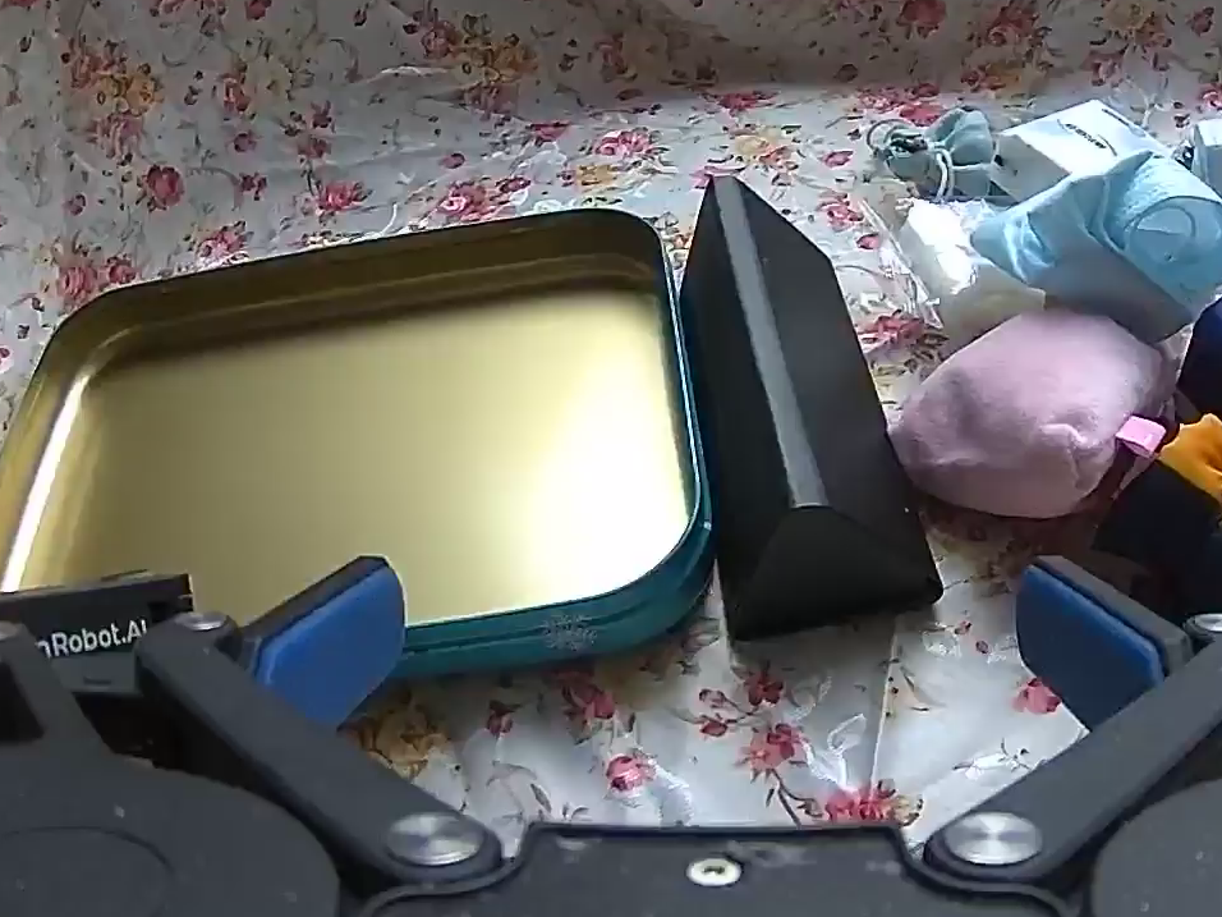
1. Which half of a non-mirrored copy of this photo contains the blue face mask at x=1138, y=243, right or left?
right
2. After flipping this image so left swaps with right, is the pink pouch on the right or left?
left
